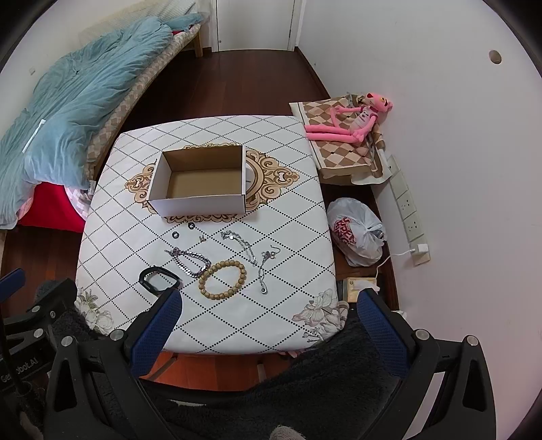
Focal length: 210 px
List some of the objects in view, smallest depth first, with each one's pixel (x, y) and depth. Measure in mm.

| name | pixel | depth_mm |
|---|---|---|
| wooden bead bracelet | [214, 268] | 353 |
| silver chain bracelet | [176, 252] | 362 |
| silver chain bracelet | [267, 255] | 375 |
| silver chain bracelet | [230, 235] | 387 |
| white cardboard box | [205, 180] | 427 |
| white charger | [422, 248] | 540 |
| white power strip | [416, 238] | 608 |
| pink plush toy | [374, 104] | 651 |
| white plastic bag | [355, 229] | 700 |

